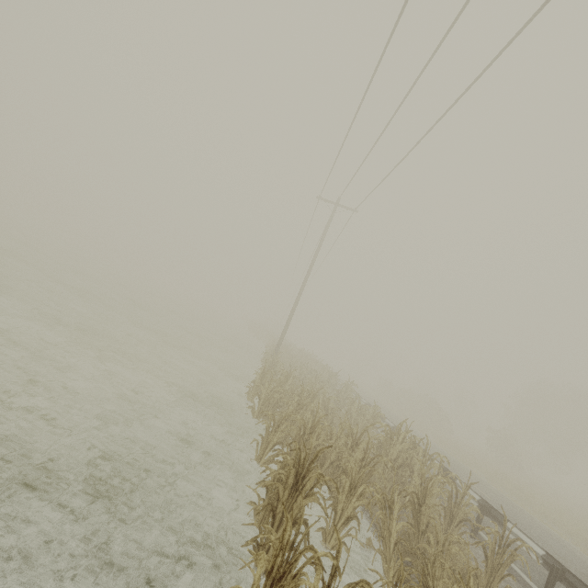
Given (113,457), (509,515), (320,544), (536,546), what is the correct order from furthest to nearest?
(509,515), (536,546), (320,544), (113,457)

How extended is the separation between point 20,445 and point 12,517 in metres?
1.40

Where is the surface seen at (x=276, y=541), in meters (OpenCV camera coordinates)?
(-0.18, 2.54, 3.02)

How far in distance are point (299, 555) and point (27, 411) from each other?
5504mm

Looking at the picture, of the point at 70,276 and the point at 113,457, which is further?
the point at 70,276

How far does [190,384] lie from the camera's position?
10.4 meters

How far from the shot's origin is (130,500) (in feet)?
14.4

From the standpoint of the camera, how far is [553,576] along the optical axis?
594cm

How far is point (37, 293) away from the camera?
40.5ft

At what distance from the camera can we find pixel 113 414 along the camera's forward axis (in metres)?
6.35

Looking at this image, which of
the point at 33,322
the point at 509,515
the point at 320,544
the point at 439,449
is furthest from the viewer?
the point at 439,449

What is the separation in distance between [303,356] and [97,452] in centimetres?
1918

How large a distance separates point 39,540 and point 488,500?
1474 cm

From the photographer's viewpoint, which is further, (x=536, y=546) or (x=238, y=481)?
(x=536, y=546)

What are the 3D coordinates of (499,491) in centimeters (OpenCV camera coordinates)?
(1078, 1040, 1544)

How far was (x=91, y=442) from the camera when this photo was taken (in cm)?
520

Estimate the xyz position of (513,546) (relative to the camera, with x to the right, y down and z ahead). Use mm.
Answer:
(6096, 7017, 8180)

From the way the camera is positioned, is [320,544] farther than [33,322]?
No

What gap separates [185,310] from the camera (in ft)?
108

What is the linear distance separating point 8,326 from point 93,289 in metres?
12.3
